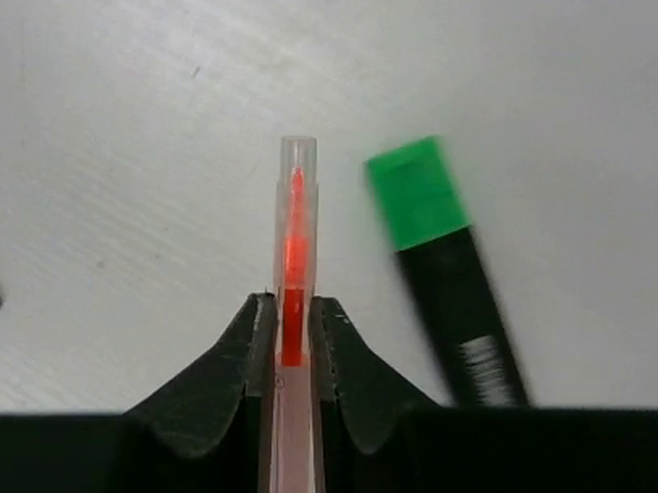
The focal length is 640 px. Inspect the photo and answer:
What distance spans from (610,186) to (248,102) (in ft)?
0.423

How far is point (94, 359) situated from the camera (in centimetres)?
21.4

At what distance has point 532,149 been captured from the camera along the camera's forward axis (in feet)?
0.734

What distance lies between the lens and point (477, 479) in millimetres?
33

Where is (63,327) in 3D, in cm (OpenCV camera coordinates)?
(-9.1, 2.8, 21.4)

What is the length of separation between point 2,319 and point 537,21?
21.3 cm

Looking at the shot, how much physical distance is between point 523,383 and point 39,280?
0.165 m

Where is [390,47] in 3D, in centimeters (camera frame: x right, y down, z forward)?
(2.1, -7.0, 22.2)

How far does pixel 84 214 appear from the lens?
215mm

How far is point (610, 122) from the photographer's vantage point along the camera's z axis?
0.739 ft

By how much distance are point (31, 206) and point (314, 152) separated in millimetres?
100

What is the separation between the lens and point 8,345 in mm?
213

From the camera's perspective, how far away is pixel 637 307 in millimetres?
224

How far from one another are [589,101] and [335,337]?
15.7 cm

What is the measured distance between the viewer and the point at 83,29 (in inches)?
8.55

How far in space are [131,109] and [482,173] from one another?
124mm

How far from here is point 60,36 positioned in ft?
0.711

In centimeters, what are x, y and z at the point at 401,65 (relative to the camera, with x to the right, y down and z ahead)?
(2.5, -6.3, 22.2)
